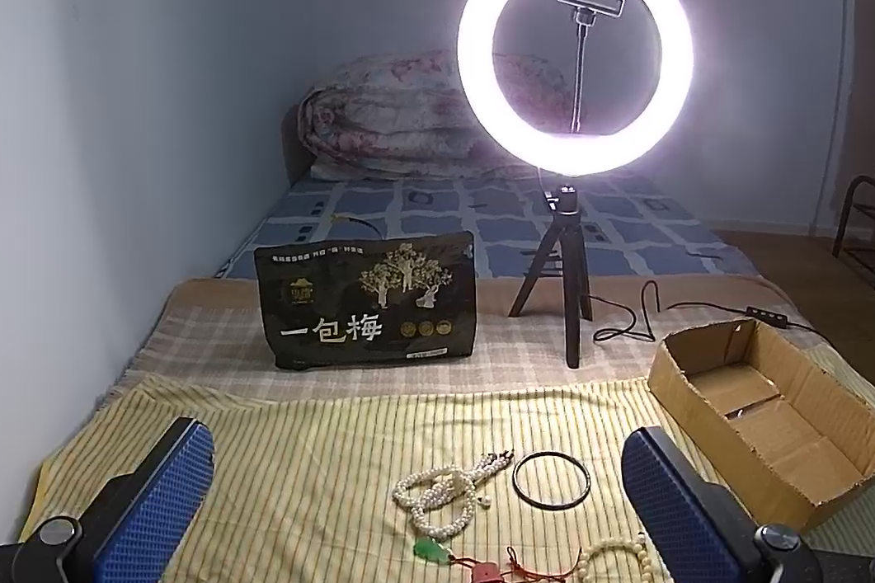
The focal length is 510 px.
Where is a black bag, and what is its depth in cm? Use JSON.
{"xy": [365, 303], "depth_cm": 55.5}
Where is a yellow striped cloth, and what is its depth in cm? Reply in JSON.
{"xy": [288, 545], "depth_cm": 35.3}
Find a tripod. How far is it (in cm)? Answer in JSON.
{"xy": [571, 260], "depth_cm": 56.8}
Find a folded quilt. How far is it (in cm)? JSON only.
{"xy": [386, 110], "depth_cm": 123.0}
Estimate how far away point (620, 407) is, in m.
0.490
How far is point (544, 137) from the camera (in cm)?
49.3
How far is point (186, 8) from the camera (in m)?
0.679
